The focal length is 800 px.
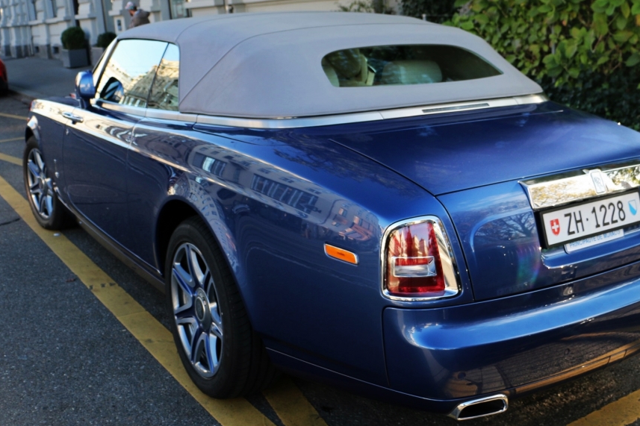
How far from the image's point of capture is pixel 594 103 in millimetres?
7363

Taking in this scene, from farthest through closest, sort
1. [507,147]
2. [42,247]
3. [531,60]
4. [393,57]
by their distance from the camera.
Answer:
[531,60] → [42,247] → [393,57] → [507,147]

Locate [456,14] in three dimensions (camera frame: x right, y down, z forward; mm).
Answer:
(1512, -2197, 8733)

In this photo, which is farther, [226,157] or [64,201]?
[64,201]

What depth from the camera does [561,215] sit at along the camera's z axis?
262 centimetres

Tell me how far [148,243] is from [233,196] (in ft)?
3.11

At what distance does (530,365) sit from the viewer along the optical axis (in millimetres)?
2509

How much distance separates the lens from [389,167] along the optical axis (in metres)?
2.66

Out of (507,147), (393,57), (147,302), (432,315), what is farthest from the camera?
(147,302)

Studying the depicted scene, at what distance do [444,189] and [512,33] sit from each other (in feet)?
19.0

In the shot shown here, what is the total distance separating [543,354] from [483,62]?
183 cm

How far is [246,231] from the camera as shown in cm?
287

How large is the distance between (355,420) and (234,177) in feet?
3.54

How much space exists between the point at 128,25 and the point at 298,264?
19578 millimetres

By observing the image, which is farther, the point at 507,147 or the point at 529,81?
the point at 529,81

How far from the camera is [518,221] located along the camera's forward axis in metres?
2.53

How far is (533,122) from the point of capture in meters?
3.24

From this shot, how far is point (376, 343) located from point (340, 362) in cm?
20

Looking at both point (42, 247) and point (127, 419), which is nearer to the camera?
point (127, 419)

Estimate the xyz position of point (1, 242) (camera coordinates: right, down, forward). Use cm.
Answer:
(-233, 22, 585)

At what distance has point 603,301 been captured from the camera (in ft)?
8.70

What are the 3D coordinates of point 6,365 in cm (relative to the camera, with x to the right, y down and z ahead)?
(-148, 72, 378)

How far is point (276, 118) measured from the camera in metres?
3.18
